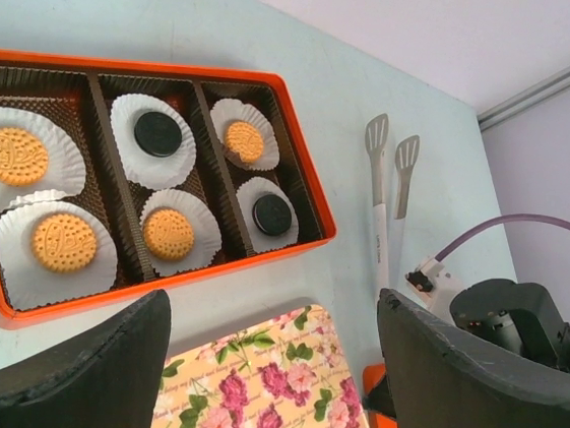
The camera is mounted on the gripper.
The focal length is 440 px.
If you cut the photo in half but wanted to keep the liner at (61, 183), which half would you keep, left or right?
Left

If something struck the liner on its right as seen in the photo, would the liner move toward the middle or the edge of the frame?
The edge

